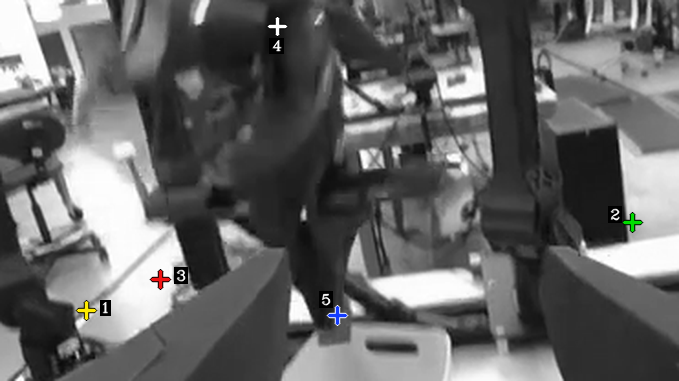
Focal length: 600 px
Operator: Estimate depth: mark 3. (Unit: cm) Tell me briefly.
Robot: I'd say 310.5cm.
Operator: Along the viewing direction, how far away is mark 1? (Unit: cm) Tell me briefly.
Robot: 291.3cm or so.
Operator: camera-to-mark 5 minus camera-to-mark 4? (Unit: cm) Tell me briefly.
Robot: 6.8cm.
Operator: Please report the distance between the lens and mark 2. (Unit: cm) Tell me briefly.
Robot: 264.0cm or so.
